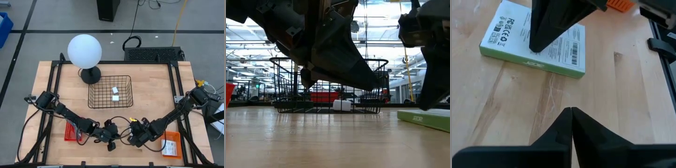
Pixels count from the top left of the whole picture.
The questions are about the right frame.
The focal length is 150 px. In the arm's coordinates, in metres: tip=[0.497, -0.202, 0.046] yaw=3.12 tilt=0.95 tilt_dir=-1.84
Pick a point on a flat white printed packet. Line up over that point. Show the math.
Flat white printed packet: at (507, 32)
Where the gripper would land: (552, 128)
Offset right in the picture ~ -0.060 m
Offset up in the picture ~ 0.101 m
Picture right, in the arm's axes = (cos(yaw), sin(yaw)) = (cos(3.12), sin(3.12)) = (-1.000, 0.022)
Picture up, in the arm's axes = (-sin(yaw), cos(yaw)) = (-0.022, -1.000)
Move = offset right * picture right + offset up * picture up = -0.060 * (-1.000, 0.022) + 0.101 * (-0.022, -1.000) = (0.058, -0.102) m
Goal = tip + move = (0.497, -0.202) + (0.058, -0.102) = (0.555, -0.304) m
Length of the move = sqrt(0.058**2 + (-0.102)**2) = 0.117 m
Lined up before moving (within 0.02 m)? 0.117 >= 0.02, so no
